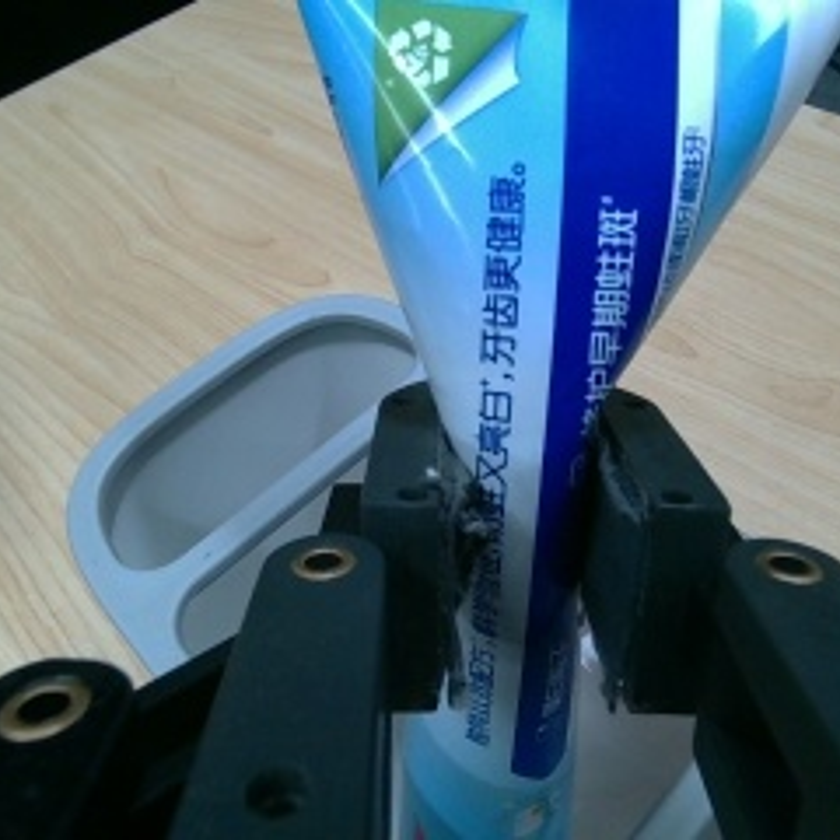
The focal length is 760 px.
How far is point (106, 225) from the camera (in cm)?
36.6
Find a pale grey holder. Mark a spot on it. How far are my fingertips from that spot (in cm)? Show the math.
Where the fingertips would meet: pixel (510, 464), depth ≈ 11.2 cm
Pale grey holder: pixel (239, 435), depth ≈ 15.5 cm
Forward = object depth - fingertip depth = 15.5 - 11.2 = 4.3 cm
Right of the fingertips ≈ -5.2 cm
Down from the fingertips ≈ -0.3 cm
Total distance = √(forward² + right² + down²) = √(4.3² + (-5.2)² + (-0.3)²) = 6.8 cm
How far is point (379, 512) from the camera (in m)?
0.076
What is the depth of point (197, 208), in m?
0.366
